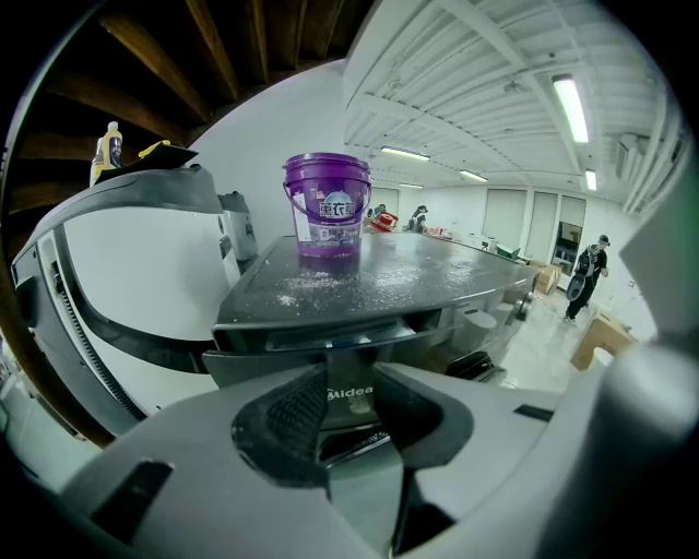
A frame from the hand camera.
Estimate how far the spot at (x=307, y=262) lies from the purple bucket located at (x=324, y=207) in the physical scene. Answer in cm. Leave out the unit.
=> 9.8
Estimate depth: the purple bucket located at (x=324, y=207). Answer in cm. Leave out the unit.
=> 26.4
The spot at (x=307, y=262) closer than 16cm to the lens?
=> no
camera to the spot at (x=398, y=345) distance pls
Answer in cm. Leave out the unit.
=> 11.1
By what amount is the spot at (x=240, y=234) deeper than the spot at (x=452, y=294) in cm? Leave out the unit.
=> 77.1
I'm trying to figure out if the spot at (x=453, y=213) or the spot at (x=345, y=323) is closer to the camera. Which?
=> spot at (x=345, y=323)
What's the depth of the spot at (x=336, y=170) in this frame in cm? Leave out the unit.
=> 23.8
